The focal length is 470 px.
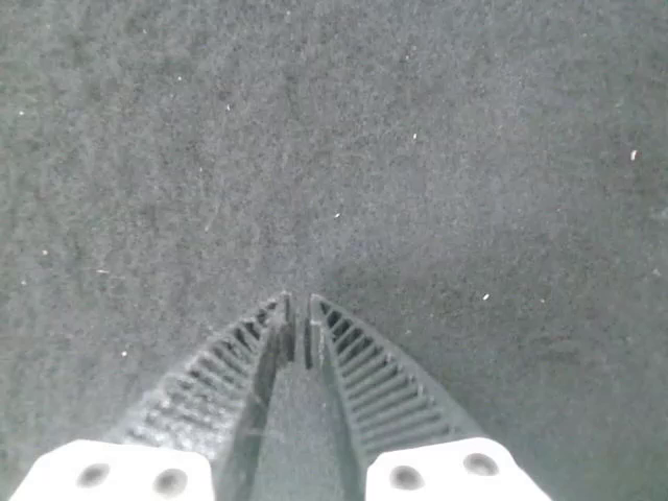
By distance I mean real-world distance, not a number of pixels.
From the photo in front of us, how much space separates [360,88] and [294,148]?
26mm

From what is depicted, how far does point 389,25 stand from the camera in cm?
13.8

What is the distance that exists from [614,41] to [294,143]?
0.311 feet

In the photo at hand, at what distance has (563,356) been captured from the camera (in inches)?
5.07

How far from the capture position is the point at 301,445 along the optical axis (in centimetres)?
12.9

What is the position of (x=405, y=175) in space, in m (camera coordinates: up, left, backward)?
(0.019, -0.022, -0.135)

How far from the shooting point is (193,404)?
0.277 feet

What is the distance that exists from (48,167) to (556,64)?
151 mm

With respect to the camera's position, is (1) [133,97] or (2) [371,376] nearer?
(2) [371,376]

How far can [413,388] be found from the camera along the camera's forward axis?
90 millimetres

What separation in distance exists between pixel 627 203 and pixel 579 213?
0.013 meters

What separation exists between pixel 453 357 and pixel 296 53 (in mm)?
98

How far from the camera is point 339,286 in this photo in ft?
0.440

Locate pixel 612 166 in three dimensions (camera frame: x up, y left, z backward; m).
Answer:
(0.021, -0.078, -0.132)

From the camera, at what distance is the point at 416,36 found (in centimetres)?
13.8

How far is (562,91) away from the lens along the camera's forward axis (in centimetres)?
13.4

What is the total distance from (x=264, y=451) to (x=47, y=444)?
64 mm

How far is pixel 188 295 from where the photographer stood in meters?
0.137

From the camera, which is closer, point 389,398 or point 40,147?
point 389,398

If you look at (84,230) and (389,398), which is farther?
(84,230)

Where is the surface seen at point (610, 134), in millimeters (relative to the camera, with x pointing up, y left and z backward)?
(30, -78, -132)
